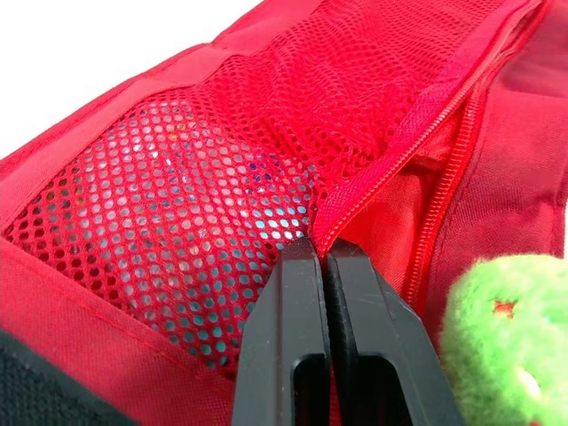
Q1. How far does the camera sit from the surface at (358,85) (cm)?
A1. 12.5

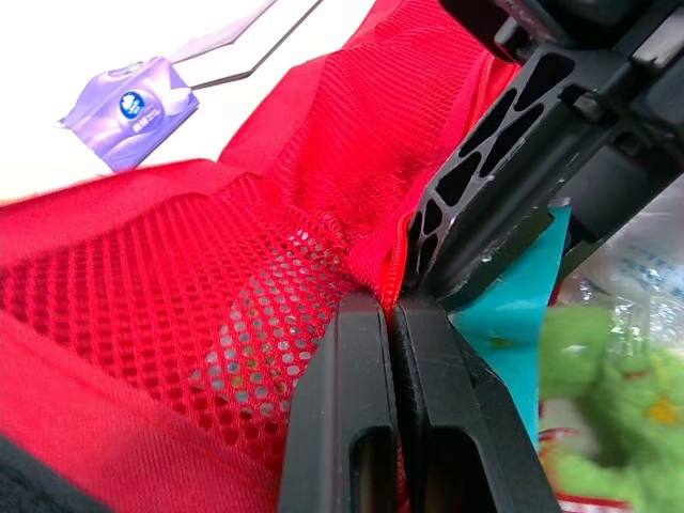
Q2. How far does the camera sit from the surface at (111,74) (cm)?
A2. 37.9

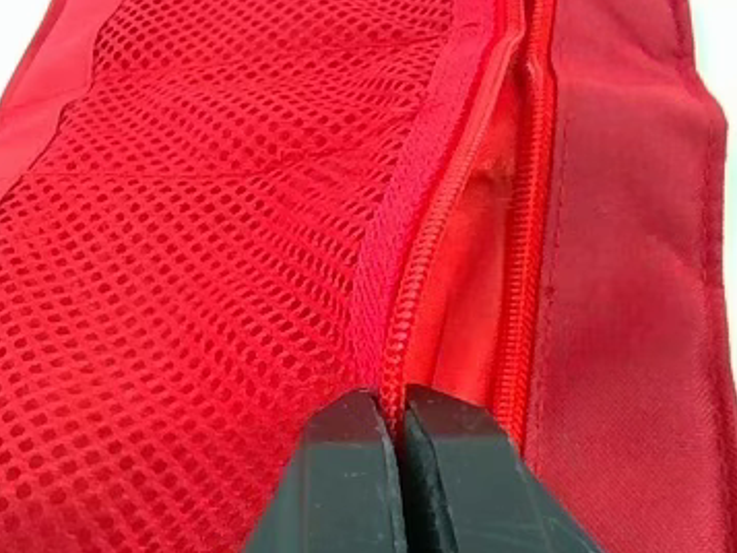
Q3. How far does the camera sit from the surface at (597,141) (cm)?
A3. 15.1

